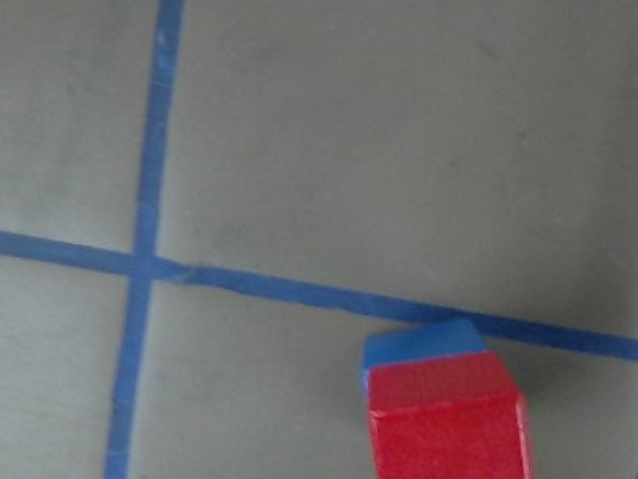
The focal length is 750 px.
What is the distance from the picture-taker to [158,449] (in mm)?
334

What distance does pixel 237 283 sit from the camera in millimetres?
321

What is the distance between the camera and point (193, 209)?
0.319 metres

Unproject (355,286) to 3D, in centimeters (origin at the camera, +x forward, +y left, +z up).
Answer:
(31.9, -1.6, -2.0)

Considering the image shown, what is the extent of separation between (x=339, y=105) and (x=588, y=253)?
0.122 metres

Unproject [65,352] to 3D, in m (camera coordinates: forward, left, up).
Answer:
(0.331, 0.108, -0.049)

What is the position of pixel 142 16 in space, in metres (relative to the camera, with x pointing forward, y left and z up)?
(0.310, 0.070, 0.089)

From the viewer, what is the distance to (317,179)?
12.35 inches

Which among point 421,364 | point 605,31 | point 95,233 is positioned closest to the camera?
point 421,364

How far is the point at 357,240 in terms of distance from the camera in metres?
0.316

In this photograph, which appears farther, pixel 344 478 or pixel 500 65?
pixel 344 478

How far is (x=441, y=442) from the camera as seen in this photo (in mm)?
222

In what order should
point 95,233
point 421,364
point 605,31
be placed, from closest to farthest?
point 421,364
point 605,31
point 95,233

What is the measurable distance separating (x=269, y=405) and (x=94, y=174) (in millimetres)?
122

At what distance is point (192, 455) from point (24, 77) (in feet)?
0.565

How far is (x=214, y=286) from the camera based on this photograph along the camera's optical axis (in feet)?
1.058

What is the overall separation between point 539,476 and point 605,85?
0.173m

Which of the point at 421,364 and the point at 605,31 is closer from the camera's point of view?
the point at 421,364

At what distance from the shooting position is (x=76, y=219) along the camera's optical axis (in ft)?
1.059

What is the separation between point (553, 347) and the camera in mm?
316

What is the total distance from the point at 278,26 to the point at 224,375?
148 mm

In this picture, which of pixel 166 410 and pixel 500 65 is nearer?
pixel 500 65

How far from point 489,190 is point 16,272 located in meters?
0.201
